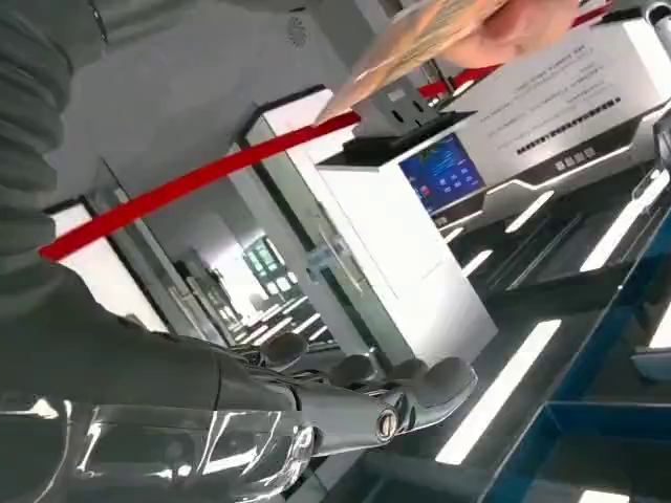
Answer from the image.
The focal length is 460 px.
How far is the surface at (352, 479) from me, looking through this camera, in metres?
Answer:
around 3.454 m
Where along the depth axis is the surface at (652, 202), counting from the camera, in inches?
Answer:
around 172.2 in
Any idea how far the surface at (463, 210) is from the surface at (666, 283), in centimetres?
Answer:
around 606.9 cm
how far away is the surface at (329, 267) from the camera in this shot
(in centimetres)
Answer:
around 391.6 cm
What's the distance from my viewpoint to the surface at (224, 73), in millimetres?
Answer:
around 2732 mm
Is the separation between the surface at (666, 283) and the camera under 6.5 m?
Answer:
yes
